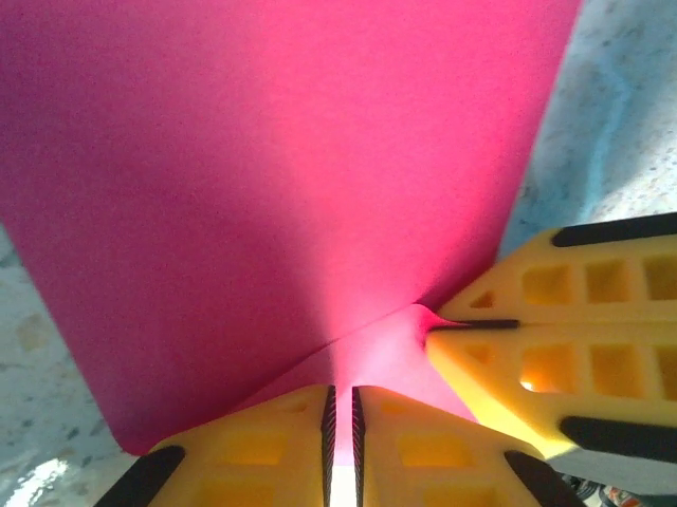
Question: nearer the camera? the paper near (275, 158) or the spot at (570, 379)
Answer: The paper near (275, 158).

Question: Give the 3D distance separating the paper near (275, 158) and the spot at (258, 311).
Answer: I get 28 mm.

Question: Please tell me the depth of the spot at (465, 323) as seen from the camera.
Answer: Maybe 100 mm.

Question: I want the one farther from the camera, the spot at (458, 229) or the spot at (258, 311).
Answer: The spot at (458, 229) is further away.

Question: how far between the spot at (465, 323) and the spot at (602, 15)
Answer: They're about 80 mm apart.

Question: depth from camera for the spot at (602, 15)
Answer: Its depth is about 96 mm.

